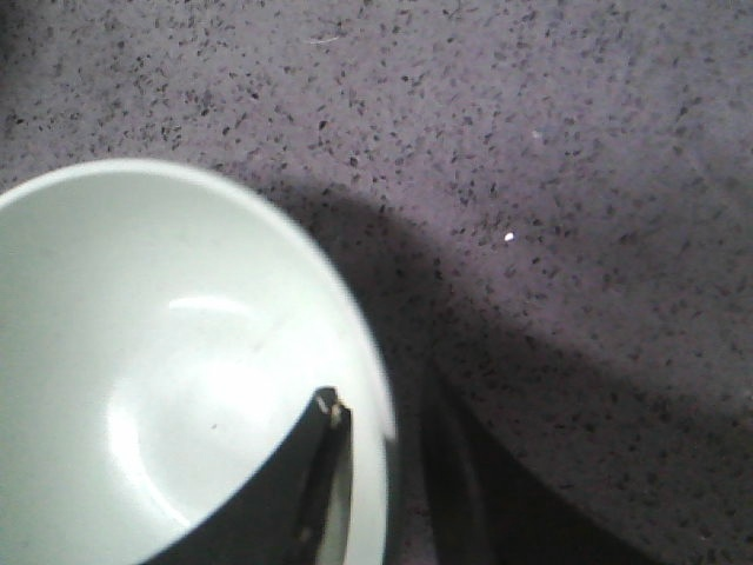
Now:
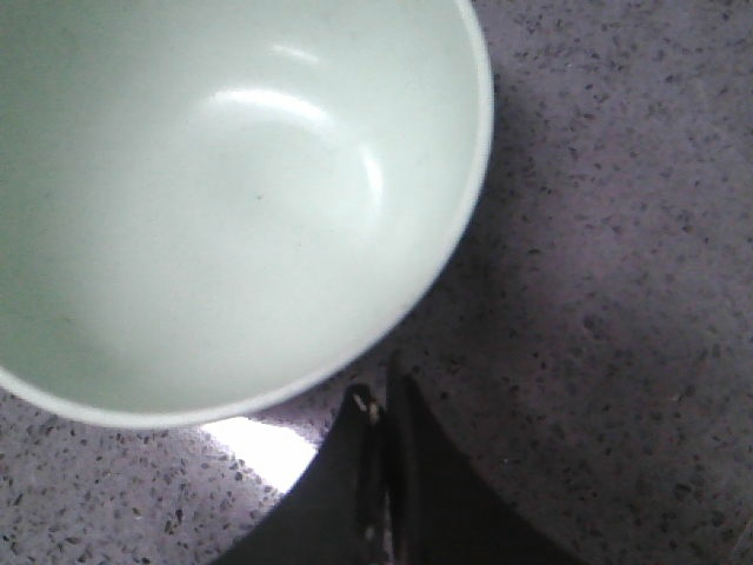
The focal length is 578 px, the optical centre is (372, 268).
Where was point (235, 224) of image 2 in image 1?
[196, 479]
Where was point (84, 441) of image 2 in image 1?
out of view
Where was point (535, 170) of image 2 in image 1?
[493, 367]
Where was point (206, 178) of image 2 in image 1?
[158, 433]
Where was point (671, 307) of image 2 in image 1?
[659, 513]
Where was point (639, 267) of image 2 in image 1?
[620, 471]
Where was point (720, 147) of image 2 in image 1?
[691, 316]
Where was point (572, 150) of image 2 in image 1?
[529, 339]
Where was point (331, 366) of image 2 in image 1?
moved
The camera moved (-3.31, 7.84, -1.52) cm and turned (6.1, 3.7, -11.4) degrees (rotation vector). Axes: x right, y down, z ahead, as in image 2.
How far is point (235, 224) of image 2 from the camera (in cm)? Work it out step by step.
Match in image 1: (196, 479)
Lens distortion: small
Without the rotation = (196, 479) rotated by (-6.1, -3.7, 11.4) degrees = (98, 511)
Shift in y = 511 - 224 = 287 px
Pixels from centre = 511 - 268 = 243 px
Depth = (focal length * move down - pixels from centre * move ahead) / shift = (578 * 7.84 - 243 * (-1.52)) / 287 = (4531.52 - (-369.36)) / 287 = 4900.88 / 287 = 17.1 cm
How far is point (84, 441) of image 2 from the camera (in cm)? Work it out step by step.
Match in image 1: out of view, so can't triangulate
Depth by eye ~ 16.6 cm
